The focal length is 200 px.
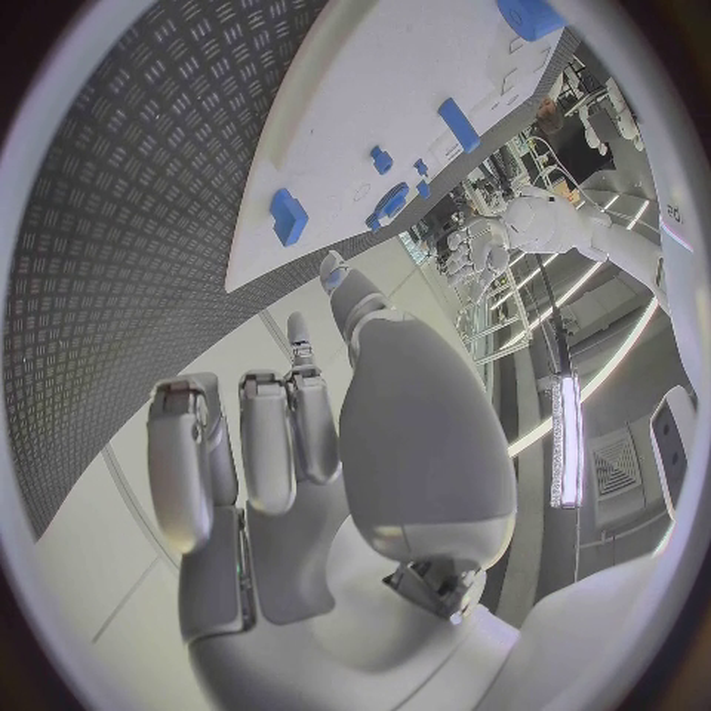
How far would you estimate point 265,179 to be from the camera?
9.4cm

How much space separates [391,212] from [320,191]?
0.550ft

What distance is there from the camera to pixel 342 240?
0.325 m

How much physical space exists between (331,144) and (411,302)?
1422 mm

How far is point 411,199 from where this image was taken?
370 mm

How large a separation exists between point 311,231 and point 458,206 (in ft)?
6.621

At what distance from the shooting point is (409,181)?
0.863 feet

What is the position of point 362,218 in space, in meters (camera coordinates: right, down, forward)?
(0.019, -0.167, 0.279)

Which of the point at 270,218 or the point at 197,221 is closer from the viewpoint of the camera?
the point at 197,221

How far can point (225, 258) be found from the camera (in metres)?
0.134

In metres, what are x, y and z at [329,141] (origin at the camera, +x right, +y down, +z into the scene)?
(-0.011, -0.093, 0.085)

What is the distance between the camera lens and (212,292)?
0.505ft

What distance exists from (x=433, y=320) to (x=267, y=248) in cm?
137.1

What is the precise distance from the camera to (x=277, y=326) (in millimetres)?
958

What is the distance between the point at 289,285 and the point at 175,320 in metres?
0.200

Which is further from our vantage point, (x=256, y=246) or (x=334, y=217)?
(x=334, y=217)

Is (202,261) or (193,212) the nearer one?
(193,212)

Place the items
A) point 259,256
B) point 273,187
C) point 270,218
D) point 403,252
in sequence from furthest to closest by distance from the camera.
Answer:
point 403,252 → point 259,256 → point 270,218 → point 273,187

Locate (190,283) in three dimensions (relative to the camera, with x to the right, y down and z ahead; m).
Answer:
(-0.120, -0.043, 0.119)

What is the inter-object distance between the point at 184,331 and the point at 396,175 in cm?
28.2

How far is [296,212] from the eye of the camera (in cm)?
11.2

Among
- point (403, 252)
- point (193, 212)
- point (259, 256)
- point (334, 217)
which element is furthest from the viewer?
point (403, 252)

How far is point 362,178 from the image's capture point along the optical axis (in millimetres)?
169
